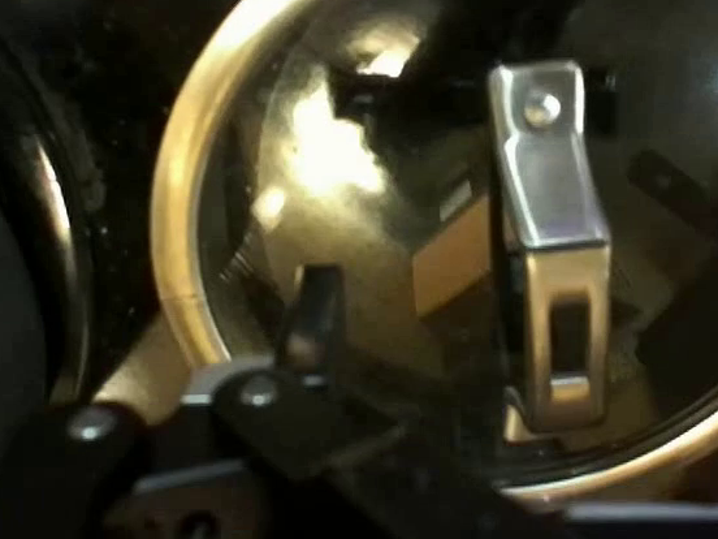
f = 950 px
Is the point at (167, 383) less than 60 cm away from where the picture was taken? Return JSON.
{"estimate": true}

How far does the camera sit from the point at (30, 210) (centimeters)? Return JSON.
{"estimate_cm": 25.4}

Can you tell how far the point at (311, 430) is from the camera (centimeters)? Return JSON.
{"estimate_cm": 11.0}

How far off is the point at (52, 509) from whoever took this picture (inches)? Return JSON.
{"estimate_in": 3.8}

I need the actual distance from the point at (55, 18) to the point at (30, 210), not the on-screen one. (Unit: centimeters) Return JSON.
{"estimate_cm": 5.0}

